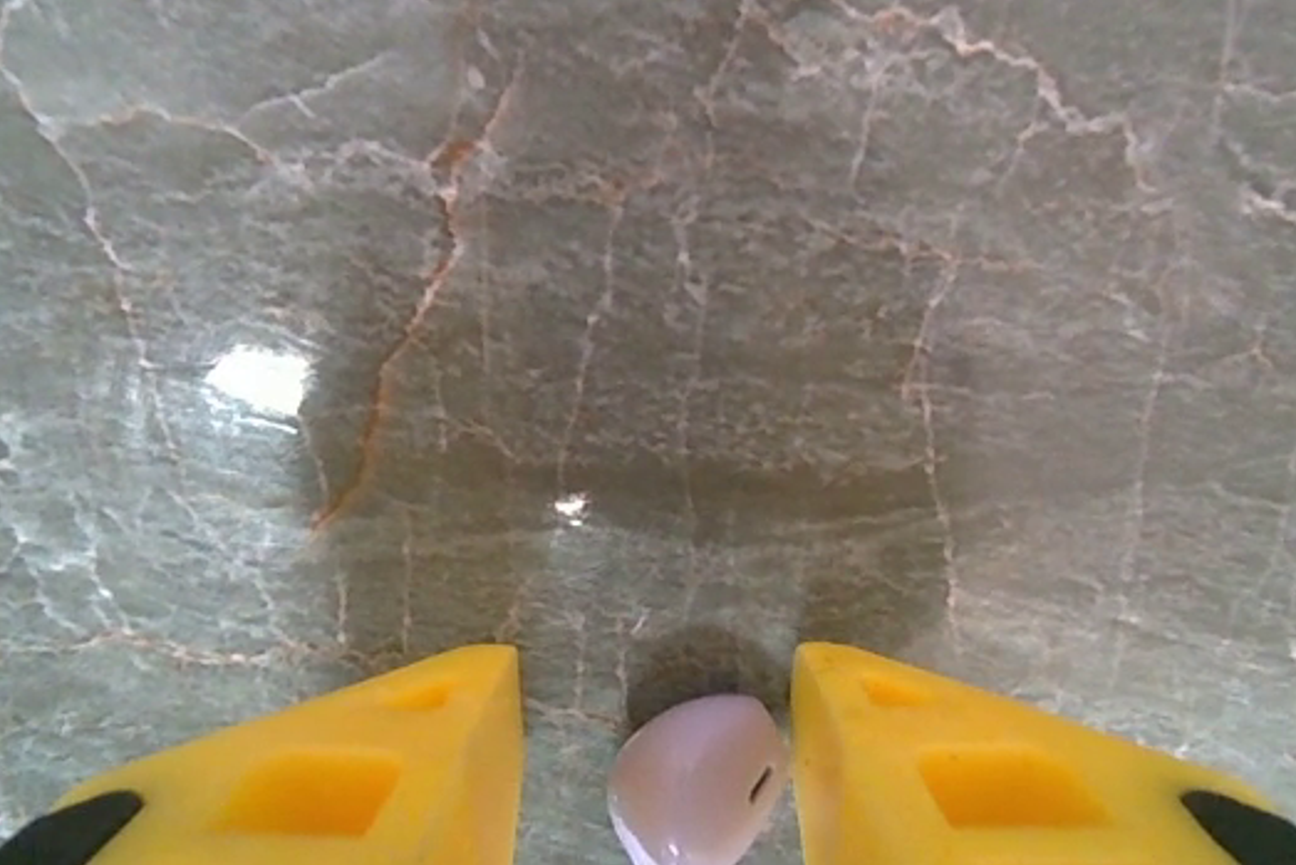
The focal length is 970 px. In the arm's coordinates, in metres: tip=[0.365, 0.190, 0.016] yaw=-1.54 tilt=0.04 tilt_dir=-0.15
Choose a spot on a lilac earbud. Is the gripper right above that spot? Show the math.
Lilac earbud: at (700, 777)
Going straight down, the gripper lands at: (660, 686)
Gap right in the picture ~ 0.004 m
Gap up in the picture ~ -0.003 m
Picture right, in the arm's axes = (cos(yaw), sin(yaw)) = (cos(-1.54), sin(-1.54)) = (0.031, -1.000)
Picture up, in the arm's axes = (-sin(yaw), cos(yaw)) = (1.000, 0.031)
Move = gap right * picture right + gap up * picture up = 0.004 * (0.031, -1.000) + (-0.003) * (1.000, 0.031) = (-0.003, -0.004) m
New position = tip + move = (0.365, 0.190) + (-0.003, -0.004) = (0.362, 0.186) m
Distance to move = sqrt((-0.003)**2 + (-0.004)**2) = 0.005 m
Lined up (within 0.02 m)? 0.005 < 0.02, so yes
